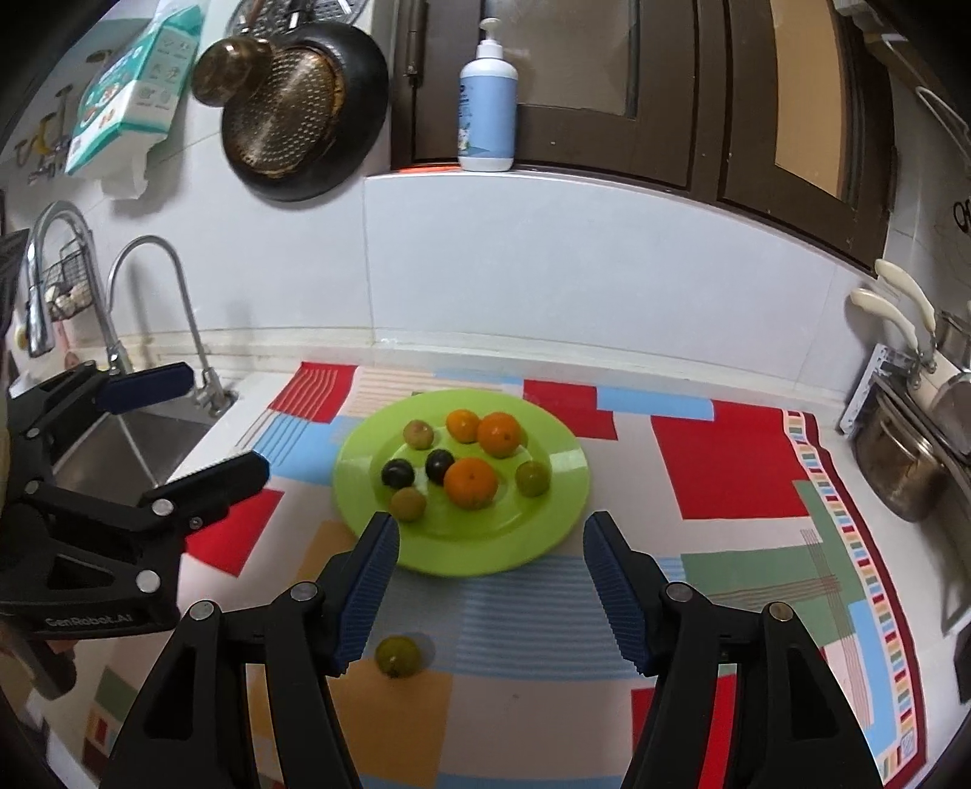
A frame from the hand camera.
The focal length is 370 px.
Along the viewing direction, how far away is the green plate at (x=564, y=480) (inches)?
Its depth is about 12.0 in.
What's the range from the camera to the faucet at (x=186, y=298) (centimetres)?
About 31.6 cm from the camera.
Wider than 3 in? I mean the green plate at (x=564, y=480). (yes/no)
yes
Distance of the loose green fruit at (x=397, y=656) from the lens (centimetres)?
The loose green fruit at (x=397, y=656) sits about 17.6 cm away.
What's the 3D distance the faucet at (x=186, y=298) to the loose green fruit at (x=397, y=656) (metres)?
Around 0.436 m, point to point.
